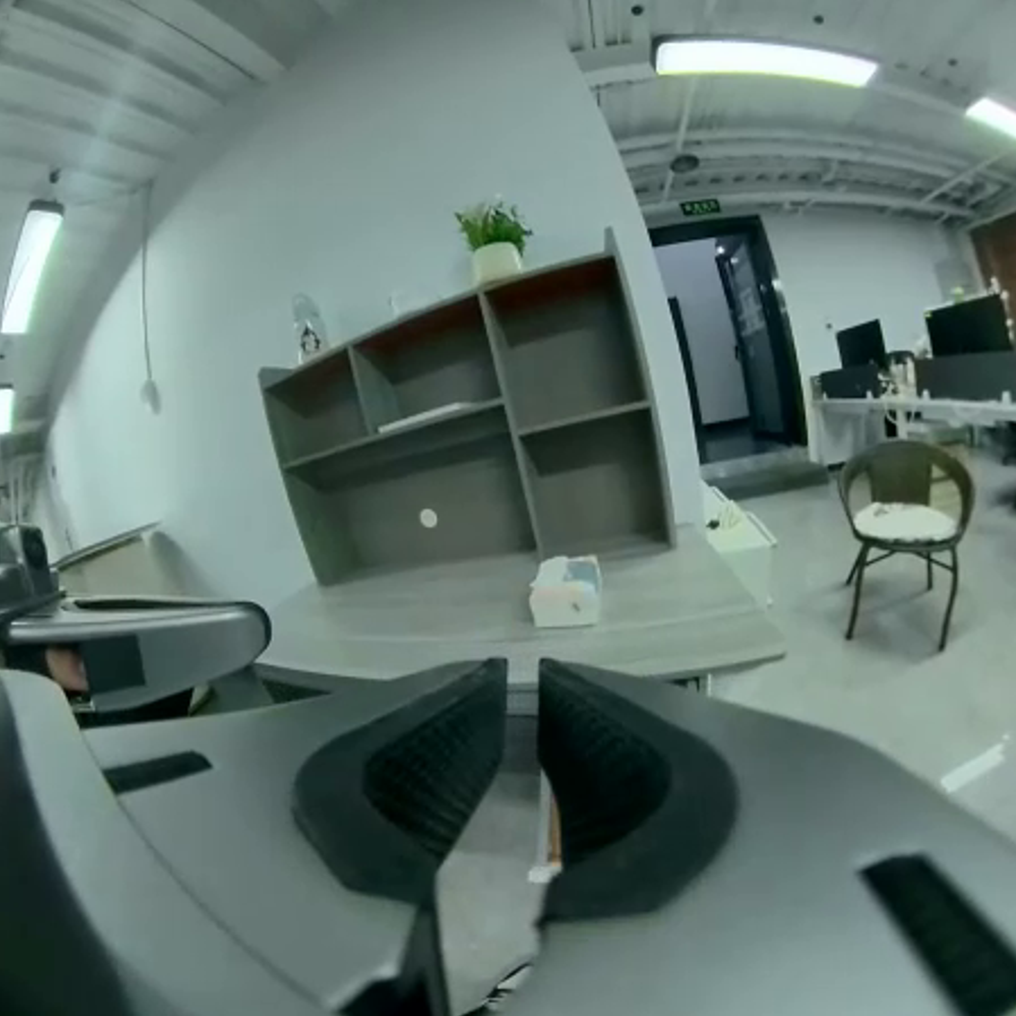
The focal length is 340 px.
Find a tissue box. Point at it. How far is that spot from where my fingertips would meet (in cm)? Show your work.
Where the fingertips would meet: at (499, 661), depth: about 10.7 cm
Tissue box: at (566, 589), depth: about 43.6 cm
Ahead = object depth - fingertip depth = 43.6 - 10.7 = 32.9 cm
Right of the fingertips: about 6.7 cm
Down from the fingertips: about 6.3 cm
Distance = sqrt(ahead^2 + right^2 + down^2) = sqrt(32.9^2 + 6.7^2 + 6.3^2) = 34.2 cm
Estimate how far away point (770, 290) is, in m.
2.495
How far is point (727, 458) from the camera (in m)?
3.006
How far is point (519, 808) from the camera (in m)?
0.774
